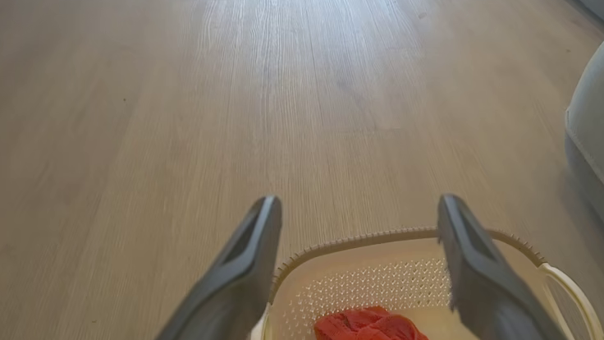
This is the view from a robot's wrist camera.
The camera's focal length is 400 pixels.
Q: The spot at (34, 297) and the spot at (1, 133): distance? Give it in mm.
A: about 405 mm
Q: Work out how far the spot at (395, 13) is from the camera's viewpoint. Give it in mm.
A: about 1110 mm
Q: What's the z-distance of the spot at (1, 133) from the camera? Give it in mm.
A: about 847 mm
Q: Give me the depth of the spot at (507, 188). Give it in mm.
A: about 650 mm
